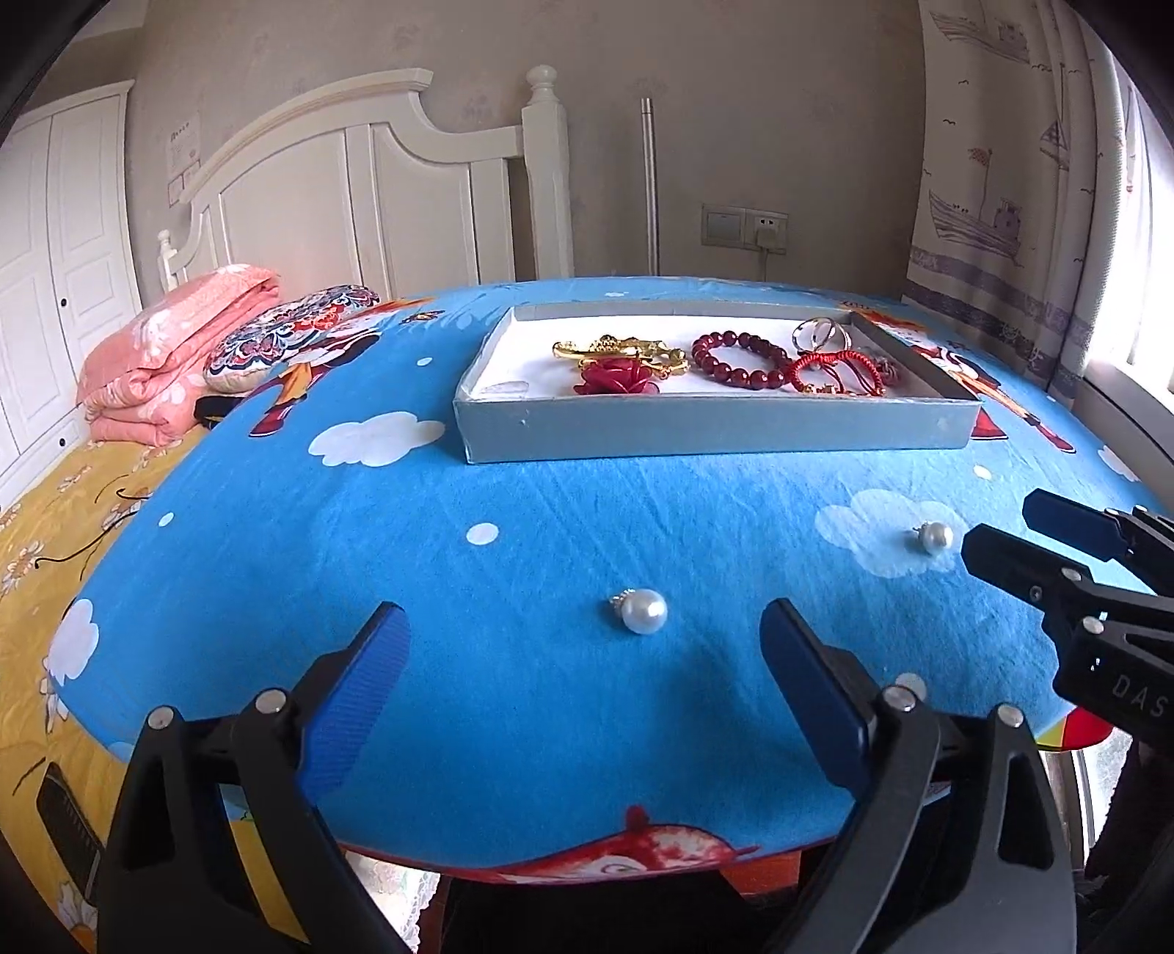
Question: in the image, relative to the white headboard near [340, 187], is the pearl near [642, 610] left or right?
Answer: right

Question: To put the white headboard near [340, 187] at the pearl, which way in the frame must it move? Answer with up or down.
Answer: down

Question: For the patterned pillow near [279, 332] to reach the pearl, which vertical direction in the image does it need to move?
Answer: down

